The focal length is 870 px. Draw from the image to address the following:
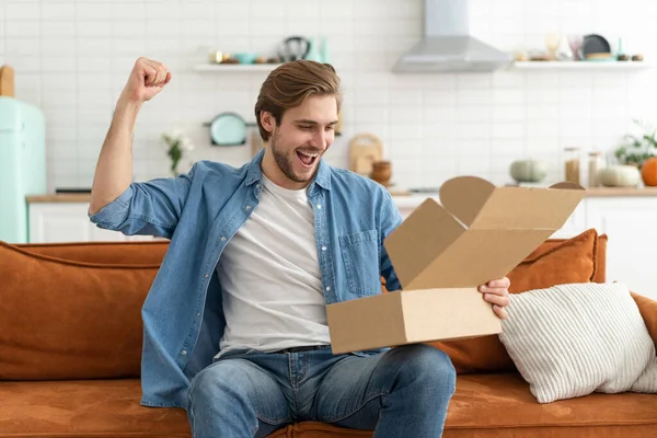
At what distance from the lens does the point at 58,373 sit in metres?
2.41

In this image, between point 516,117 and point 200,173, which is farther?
point 516,117

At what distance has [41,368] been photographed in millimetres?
2404

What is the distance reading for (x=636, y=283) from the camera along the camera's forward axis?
502 centimetres

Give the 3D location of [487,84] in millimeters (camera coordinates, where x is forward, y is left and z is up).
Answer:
(5594, -1028, 865)

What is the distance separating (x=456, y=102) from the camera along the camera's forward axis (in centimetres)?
559

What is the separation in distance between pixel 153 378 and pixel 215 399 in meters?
0.37

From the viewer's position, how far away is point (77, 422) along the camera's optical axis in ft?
6.70

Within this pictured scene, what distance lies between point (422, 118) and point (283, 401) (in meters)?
3.76

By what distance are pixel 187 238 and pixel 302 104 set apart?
1.49 ft

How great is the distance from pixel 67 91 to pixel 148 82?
3.67m

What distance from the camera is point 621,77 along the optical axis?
560cm

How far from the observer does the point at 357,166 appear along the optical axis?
5523 mm

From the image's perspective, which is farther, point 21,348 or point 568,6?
point 568,6

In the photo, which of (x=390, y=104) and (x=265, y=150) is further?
(x=390, y=104)

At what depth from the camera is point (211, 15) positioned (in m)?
5.49

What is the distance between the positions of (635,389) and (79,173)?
411 cm

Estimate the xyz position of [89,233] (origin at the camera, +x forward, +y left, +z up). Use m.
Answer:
(4.88, 1.35, -0.08)

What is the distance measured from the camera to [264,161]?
2383 mm

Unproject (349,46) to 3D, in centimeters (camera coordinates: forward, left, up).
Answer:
(555, -14, 110)

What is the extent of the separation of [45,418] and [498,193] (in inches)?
48.0
